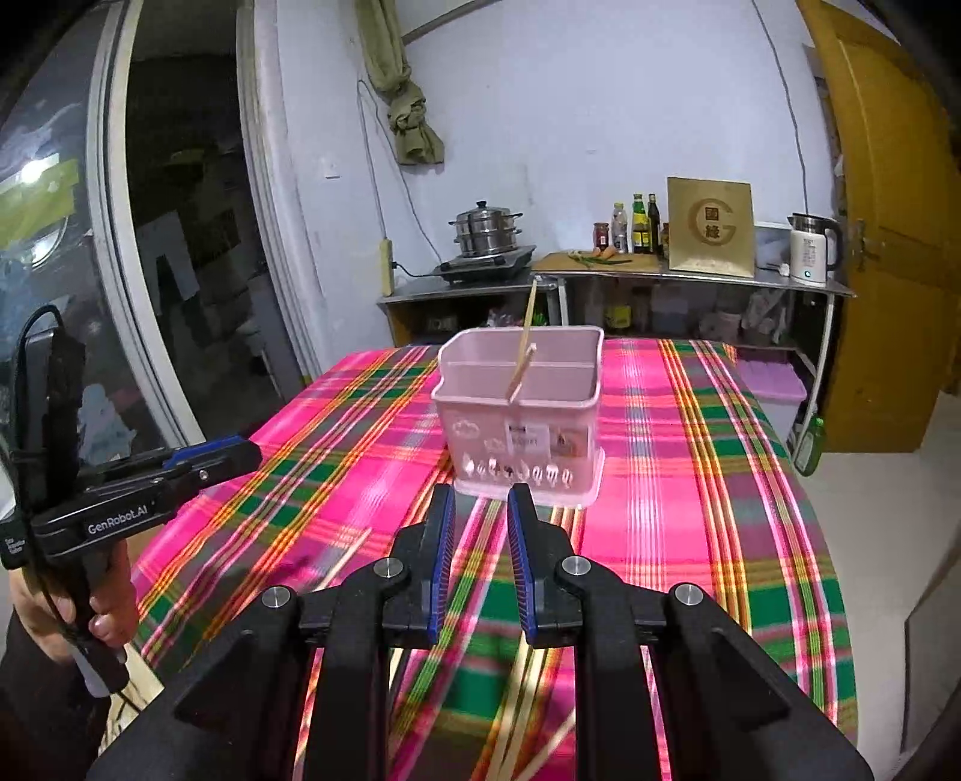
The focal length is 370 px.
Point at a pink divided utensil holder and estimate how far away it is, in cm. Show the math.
Location: (539, 440)
Opposite edges: (440, 417), (597, 416)
Size in the image = √((597 - 440)² + (417 - 416)²) = 157 px
Real size ≈ 13.8 cm
Distance = focal length · real size / size in the image = 370 · 13.8 / 157 = 32.5 cm
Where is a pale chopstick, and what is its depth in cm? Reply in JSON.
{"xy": [361, 538], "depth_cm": 33.5}
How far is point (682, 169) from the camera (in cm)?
113.0
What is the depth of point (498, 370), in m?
0.34
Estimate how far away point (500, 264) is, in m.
1.25
